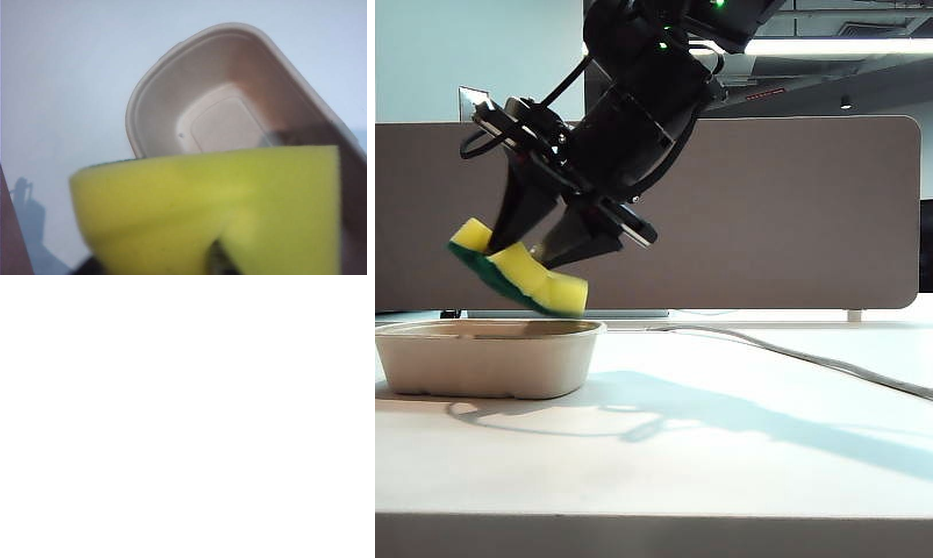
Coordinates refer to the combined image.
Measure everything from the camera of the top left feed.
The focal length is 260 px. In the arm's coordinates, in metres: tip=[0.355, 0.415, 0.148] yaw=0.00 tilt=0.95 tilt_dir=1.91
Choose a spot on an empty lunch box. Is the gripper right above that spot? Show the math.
Empty lunch box: at (172, 74)
Where the gripper would land: (235, 232)
Gap right in the picture: about -0.033 m
Gap up in the picture: about 0.111 m
Picture right, in the arm's axes = (cos(yaw), sin(yaw)) = (cos(0.00), sin(0.00)) = (1.000, 0.000)
Picture up, in the arm's axes = (-sin(yaw), cos(yaw)) = (0.000, 1.000)
Move = gap right * picture right + gap up * picture up = -0.033 * (1.000, 0.000) + 0.111 * (0.000, 1.000) = (-0.033, 0.111) m
Target = tip + move = (0.355, 0.415) + (-0.033, 0.111) = (0.322, 0.526) m
Distance to move = sqrt((-0.033)^2 + 0.111^2) = 0.116 m
Lined up (within 0.02 m)? 0.116 >= 0.02, so no
